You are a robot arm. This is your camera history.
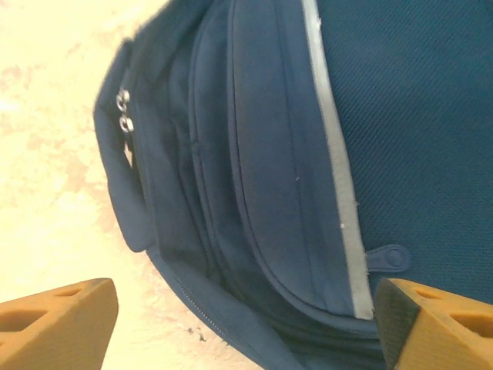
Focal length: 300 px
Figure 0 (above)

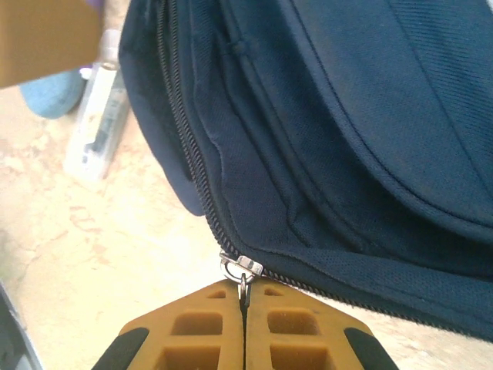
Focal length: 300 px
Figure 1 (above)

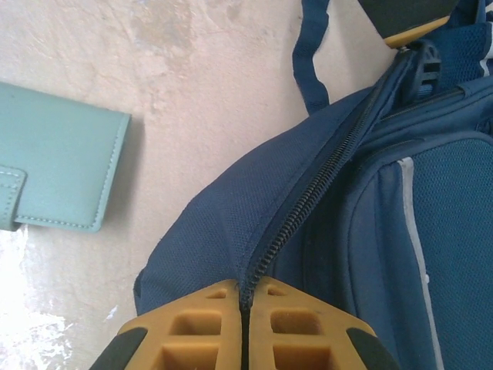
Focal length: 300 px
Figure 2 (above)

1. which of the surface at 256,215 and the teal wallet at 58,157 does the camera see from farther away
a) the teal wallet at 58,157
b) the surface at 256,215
a
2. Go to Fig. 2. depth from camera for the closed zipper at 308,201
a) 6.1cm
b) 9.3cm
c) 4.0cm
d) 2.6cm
b
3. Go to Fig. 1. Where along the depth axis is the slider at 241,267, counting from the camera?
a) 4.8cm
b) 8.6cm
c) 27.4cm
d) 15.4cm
b
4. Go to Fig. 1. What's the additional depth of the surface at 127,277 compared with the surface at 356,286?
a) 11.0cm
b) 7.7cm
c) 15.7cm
c
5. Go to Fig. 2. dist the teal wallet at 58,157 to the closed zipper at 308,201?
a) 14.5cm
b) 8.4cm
a
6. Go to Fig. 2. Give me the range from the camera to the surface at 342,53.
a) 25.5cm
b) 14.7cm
a
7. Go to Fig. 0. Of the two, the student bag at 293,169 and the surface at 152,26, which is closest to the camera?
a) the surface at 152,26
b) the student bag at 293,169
b
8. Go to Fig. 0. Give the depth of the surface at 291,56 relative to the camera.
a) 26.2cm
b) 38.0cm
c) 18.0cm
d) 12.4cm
c
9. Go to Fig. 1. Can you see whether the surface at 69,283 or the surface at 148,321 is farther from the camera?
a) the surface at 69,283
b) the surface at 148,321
a
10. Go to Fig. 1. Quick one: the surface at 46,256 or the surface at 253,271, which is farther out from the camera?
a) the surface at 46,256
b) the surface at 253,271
a
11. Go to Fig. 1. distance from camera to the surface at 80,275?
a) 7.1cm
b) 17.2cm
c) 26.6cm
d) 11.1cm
c
